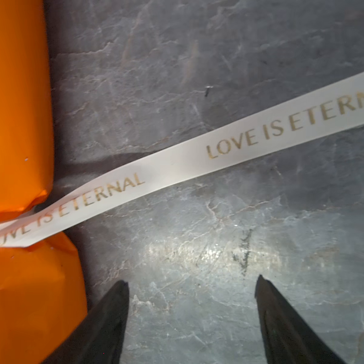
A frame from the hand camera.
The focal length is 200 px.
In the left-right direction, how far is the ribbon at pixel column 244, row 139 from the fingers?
right: 1.4 inches
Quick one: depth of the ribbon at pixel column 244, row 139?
~5.3 inches
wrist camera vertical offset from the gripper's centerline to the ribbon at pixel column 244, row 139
up: 1.8 inches
